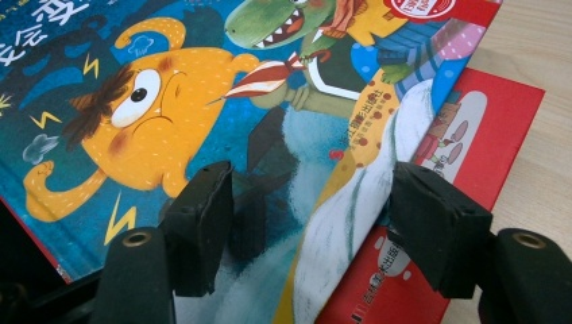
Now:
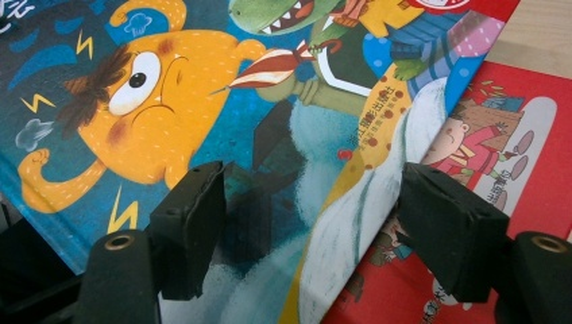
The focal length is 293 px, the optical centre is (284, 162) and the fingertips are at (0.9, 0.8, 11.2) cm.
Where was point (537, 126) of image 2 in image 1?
[471, 116]
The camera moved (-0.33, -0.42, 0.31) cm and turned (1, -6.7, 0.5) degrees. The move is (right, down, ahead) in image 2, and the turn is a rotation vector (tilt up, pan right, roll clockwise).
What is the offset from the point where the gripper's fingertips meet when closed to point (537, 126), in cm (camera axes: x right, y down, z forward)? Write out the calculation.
Same point in image 1: (471, 116)
Lens distortion: small
Without the rotation = (471, 116) rotated by (-1, 6.7, -0.5) degrees = (522, 115)
Parallax in x = 522 - 537 = -15 px
Pixels from centre = 522 - 284 = 238 px
Depth = (focal length * move right - pixels from centre * move ahead) / parallax = (293 * (-0.33) - 238 * 0.31) / (-15) = (-96.69 - 73.78) / (-15) = -170.47 / (-15) = 11.4 cm
Right of the camera = (x - centre x) * depth / focal length = (537 - 284) * 11.4 / 293 = 9.8 cm
Down from the camera = (y - centre y) * depth / focal length = (126 - 162) * 11.4 / 293 = -1.4 cm
From the fingertips = (right, down, depth) - fingertips = (9.8, -1.4, 11.4) - (0.9, 0.8, 11.2) = (8.9, -2.2, 0.2) cm
Would closing now pinch that exact spot? no
